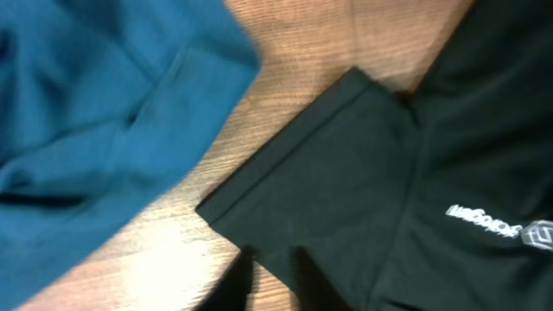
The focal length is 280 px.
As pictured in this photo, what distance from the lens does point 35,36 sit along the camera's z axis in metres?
0.17

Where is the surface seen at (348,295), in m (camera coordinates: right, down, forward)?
(0.062, 0.118, 0.233)

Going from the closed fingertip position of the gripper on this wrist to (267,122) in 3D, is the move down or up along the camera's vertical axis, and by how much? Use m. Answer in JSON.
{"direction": "up", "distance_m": 0.057}

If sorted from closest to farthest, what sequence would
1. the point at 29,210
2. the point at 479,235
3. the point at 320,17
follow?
the point at 320,17
the point at 29,210
the point at 479,235

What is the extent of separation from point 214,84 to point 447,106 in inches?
6.22

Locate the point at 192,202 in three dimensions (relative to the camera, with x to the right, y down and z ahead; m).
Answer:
(-0.060, 0.035, 0.207)

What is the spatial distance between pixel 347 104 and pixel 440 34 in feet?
0.25

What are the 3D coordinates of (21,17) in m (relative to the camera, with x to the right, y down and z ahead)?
(-0.155, -0.084, 0.171)

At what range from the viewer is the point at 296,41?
180 mm

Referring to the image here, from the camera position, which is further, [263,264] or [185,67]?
[263,264]

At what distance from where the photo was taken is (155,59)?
0.18 m

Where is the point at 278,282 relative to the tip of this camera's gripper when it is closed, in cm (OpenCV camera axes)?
(0.4, 6.9, 13.3)

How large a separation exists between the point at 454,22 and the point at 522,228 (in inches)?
6.66

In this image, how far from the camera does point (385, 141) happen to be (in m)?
0.20

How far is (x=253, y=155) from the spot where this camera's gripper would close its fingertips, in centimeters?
11.0

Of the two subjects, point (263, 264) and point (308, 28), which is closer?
point (308, 28)

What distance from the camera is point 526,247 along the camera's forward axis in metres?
0.22

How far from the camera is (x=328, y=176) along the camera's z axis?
202 millimetres

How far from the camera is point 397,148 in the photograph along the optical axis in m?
0.20

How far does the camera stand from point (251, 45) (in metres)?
0.18

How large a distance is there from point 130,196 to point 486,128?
260mm

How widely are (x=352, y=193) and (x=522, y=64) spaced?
140 mm

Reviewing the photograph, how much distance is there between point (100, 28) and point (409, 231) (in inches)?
10.23

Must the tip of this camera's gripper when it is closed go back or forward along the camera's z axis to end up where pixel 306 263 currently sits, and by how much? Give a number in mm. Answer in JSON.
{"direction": "back", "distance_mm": 19}

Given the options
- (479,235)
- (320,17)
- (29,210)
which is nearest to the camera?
(320,17)

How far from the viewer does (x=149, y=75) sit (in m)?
0.18

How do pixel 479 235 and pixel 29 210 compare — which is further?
pixel 479 235
